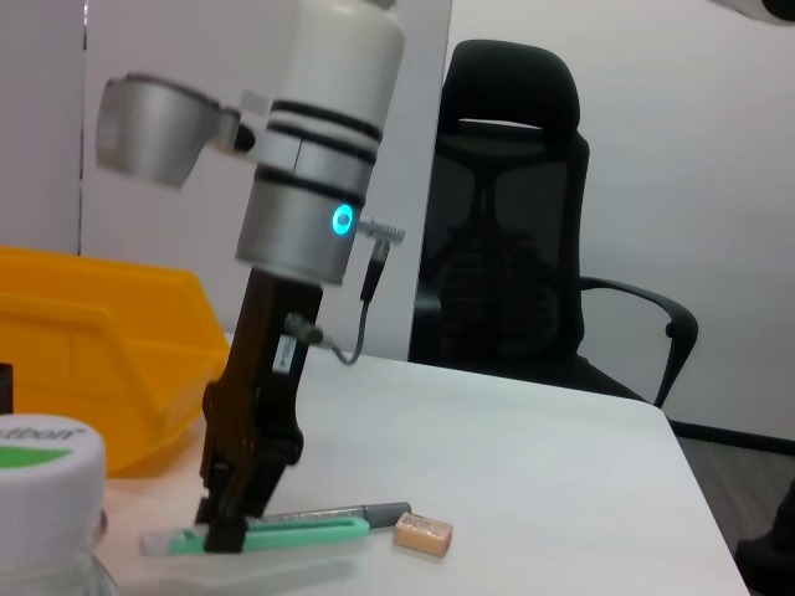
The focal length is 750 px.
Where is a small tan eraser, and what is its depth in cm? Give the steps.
Location: (417, 533)
Endpoints: (395, 526), (450, 542)
Apparent span = sqrt((450 - 395)^2 + (542 - 526)^2) = 57 px
Physical span: about 3.4 cm
Depth = focal length * physical span / apparent span = 750 * 3.4 / 57 = 44.7 cm
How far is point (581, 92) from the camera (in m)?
2.275
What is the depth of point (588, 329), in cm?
247.8
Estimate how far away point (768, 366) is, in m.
2.464
